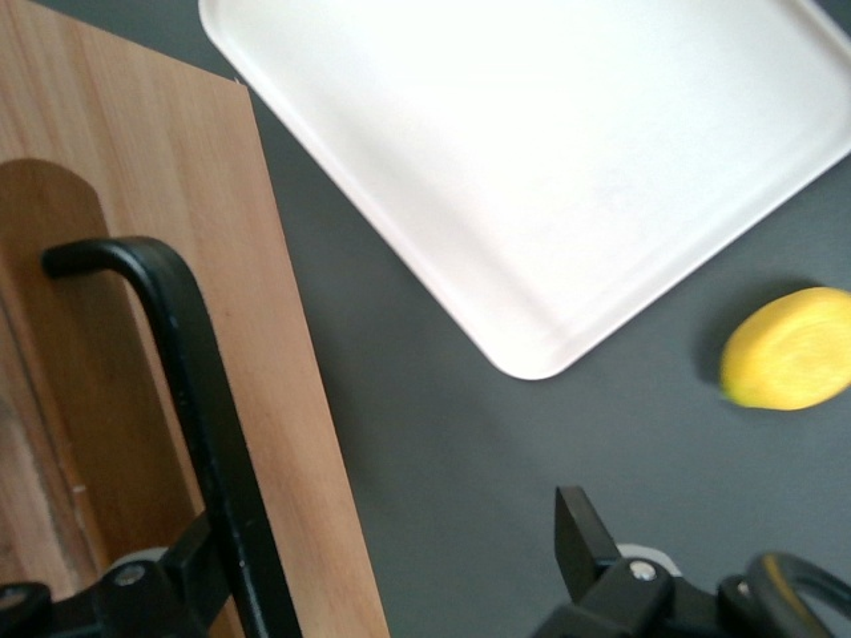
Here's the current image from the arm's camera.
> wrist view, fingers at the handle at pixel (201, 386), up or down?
Up
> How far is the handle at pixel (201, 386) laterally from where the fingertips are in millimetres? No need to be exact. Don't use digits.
Left: thirty-nine millimetres
